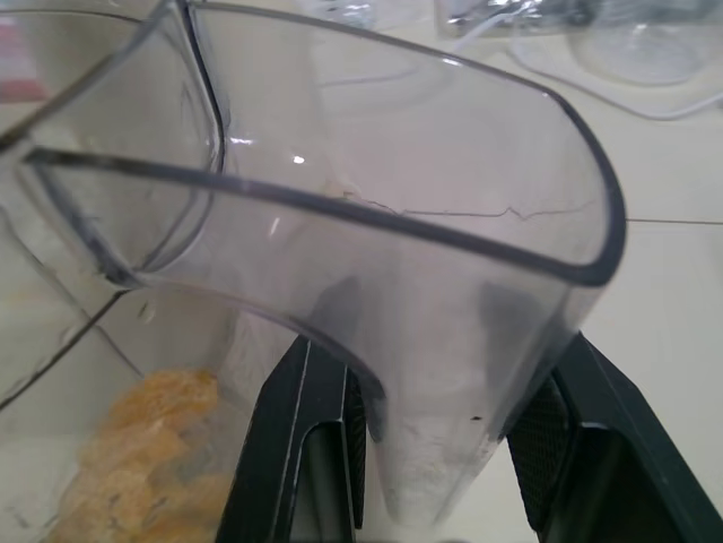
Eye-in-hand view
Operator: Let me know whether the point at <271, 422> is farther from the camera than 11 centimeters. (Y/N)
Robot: N
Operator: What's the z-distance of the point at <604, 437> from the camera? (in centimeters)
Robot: 5.9 centimeters
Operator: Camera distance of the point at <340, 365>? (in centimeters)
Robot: 6.9 centimeters
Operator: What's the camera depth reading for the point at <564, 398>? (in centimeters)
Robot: 6.3 centimeters
